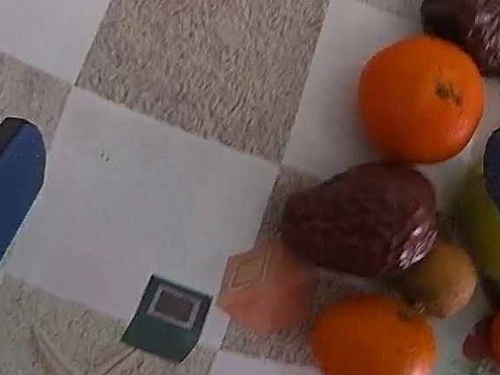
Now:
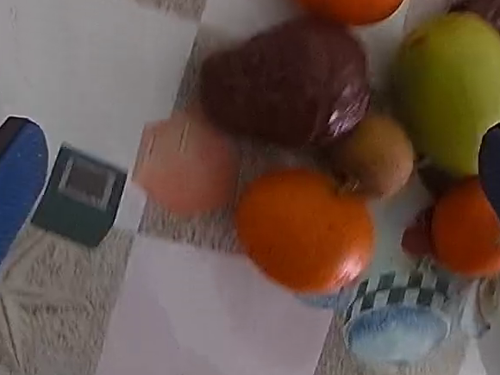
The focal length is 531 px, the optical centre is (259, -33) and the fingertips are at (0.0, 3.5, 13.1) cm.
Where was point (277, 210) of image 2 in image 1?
[350, 329]
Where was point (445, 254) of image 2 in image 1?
out of view
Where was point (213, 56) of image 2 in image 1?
[294, 197]
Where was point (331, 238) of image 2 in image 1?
[398, 355]
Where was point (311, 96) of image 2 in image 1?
[385, 235]
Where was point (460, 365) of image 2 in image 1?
out of view
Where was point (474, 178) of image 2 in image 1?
out of view
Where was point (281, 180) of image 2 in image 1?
[354, 303]
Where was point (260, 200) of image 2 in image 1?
[334, 320]
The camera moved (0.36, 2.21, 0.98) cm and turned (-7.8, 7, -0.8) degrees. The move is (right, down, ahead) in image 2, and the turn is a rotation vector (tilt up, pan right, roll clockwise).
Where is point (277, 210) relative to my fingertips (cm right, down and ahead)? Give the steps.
Match in image 1: (350, 329)
Lens distortion: too large to triangulate
Depth ≈ 11.7 cm
Right of the camera ≈ 0.4 cm
Down from the camera ≈ 5.8 cm
Offset = (right, down, depth) − fingertips = (0.4, 5.8, 11.7) − (0.0, 3.5, 13.1) = (0.4, 2.3, -1.4) cm
Between the fingers? no
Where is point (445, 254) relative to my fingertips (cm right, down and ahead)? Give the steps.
Match in image 1: out of view, so can't triangulate
Depth ≈ 14.2 cm
Right of the camera ≈ 5.8 cm
Down from the camera ≈ 9.0 cm
Offset = (right, down, depth) − fingertips = (5.8, 9.0, 14.2) − (0.0, 3.5, 13.1) = (5.8, 5.5, 1.1) cm
Between the fingers? no
